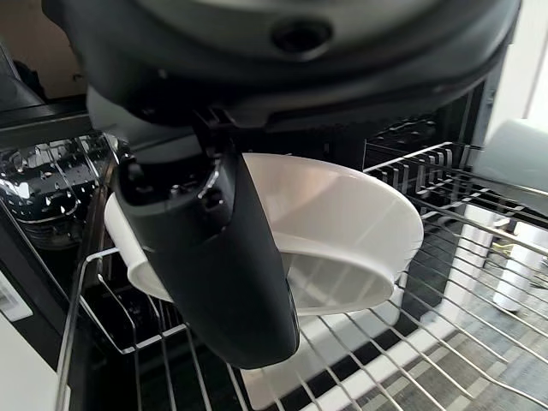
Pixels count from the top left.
Question: Tell me the distance between the camera and the spot at pixel (59,145).
Answer: 6 inches.

Question: Tell me the distance between the camera and the spot at pixel (220,331).
Answer: 3 inches.

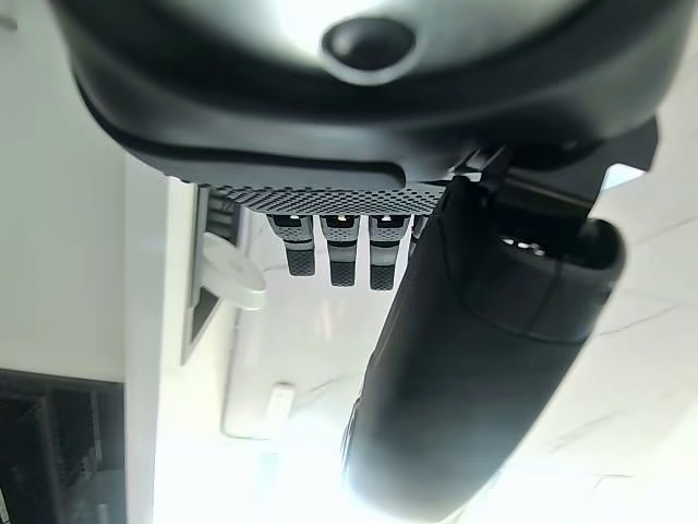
Question: Tell me the distance between the camera and the spot at pixel (96,393).
Answer: 16 inches.

Question: Tell me the distance between the camera and the spot at pixel (176,334).
Answer: 17 inches.

